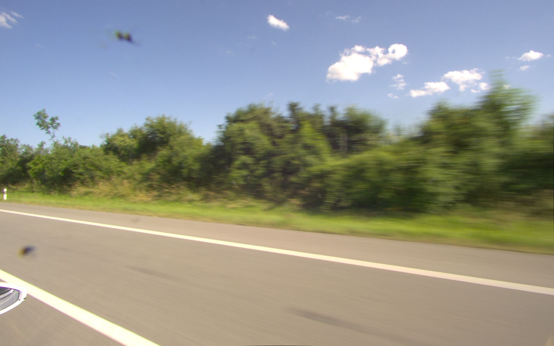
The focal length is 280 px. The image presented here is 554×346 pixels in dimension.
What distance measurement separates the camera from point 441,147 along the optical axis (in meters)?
10.1

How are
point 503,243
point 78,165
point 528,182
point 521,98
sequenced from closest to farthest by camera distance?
point 503,243
point 528,182
point 521,98
point 78,165

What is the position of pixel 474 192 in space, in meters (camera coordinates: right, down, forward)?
(6.74, 0.45, 9.69)

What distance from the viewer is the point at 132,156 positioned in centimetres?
2699

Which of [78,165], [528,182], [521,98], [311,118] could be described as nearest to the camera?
[528,182]

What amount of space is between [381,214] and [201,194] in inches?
403

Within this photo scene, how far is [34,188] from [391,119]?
3430 centimetres

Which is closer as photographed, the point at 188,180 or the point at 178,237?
the point at 178,237

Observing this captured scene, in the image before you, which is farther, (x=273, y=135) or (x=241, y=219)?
(x=273, y=135)

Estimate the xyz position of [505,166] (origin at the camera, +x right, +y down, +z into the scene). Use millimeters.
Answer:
(7561, -388, 9390)

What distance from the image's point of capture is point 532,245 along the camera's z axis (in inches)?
252

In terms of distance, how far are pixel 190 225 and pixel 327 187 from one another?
5556mm

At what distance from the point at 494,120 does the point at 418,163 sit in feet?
9.42

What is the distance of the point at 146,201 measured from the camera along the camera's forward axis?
18.0 metres

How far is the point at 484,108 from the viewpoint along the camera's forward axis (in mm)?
9817

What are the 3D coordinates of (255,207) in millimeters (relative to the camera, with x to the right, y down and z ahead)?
(-1033, 1342, 13563)

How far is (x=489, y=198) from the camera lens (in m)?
9.56

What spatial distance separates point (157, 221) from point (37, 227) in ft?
11.7

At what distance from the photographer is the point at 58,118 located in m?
28.9

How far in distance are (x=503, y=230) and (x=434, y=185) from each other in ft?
9.17

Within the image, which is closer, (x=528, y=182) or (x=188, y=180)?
(x=528, y=182)

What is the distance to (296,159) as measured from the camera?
1362 cm

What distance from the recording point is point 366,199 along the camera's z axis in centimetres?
1067
